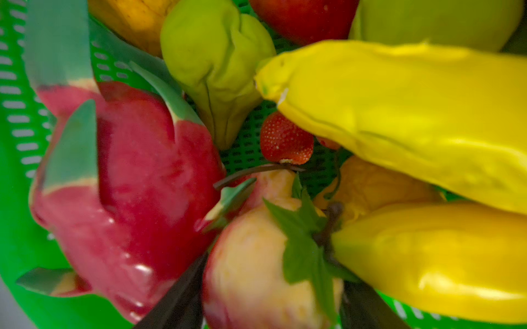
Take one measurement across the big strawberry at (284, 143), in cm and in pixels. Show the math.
Physical size ≈ 3.8 cm
Endpoints: (261, 127), (308, 160)
Size in the image = sqrt((308 - 261)^2 + (160 - 127)^2) = 57 px
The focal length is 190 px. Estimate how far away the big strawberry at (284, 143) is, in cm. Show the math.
Depth = focal length * physical size / size in the image = 190 * 3.8 / 57 = 12.7 cm
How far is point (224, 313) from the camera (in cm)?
6.7
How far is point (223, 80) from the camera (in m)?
0.100
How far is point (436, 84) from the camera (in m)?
0.042
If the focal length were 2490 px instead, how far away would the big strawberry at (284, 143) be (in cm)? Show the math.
Depth = focal length * physical size / size in the image = 2490 * 3.8 / 57 = 166.0 cm
